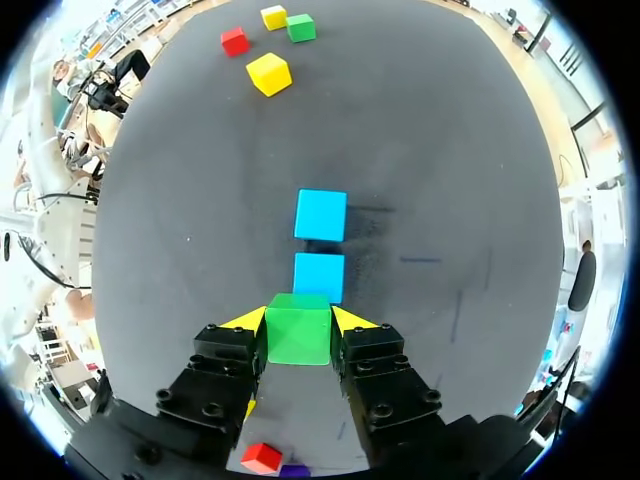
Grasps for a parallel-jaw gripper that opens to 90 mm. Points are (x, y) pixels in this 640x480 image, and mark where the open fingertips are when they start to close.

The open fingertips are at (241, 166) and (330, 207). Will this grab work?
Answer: No

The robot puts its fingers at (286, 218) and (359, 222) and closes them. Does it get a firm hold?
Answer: Yes

